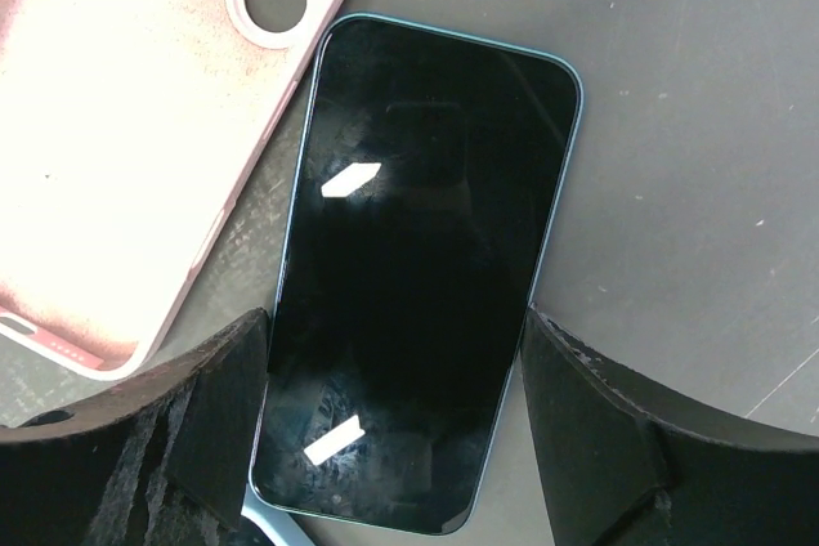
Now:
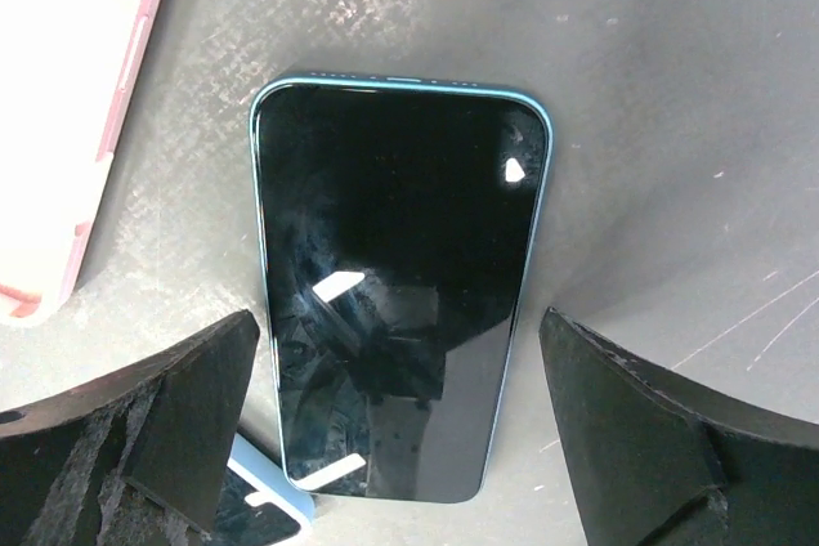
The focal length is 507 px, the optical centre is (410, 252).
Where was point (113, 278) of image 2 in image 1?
[196, 334]
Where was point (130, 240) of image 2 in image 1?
[222, 290]
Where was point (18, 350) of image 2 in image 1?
hidden
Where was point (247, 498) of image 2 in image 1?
out of view
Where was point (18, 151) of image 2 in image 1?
[143, 199]
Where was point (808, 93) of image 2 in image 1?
[817, 153]
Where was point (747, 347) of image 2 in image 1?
[805, 394]
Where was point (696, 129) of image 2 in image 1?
[733, 182]
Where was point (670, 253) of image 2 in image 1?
[724, 296]
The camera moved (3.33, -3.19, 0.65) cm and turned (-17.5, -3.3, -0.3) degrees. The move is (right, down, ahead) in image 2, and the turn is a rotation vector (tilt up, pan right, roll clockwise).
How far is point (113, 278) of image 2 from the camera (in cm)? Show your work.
Match in image 1: (196, 334)
Lens distortion: small
With the camera's turn undone = (196, 334) rotated by (17.5, 3.3, 0.3) degrees = (230, 177)
Disparity in x = 230 - 113 = 117 px
Pixels from centre = 230 - 410 = -180 px
Depth = (focal length × move right - pixels from centre × move ahead) / disparity = (507 × 3.33 - (-180) × 0.65) / 117 = (1688.31 - (-117)) / 117 = 1805.31 / 117 = 15.4 cm
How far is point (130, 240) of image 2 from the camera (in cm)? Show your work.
Match in image 1: (222, 290)
Lens distortion: small
With the camera's turn undone = (222, 290) rotated by (17.5, 3.3, 0.3) degrees = (251, 133)
Disparity in x = 251 - 130 = 121 px
Pixels from centre = 251 - 410 = -159 px
Depth = (focal length × move right - pixels from centre × move ahead) / disparity = (507 × 3.33 - (-159) × 0.65) / 121 = (1688.31 - (-103.35)) / 121 = 1791.66 / 121 = 14.8 cm
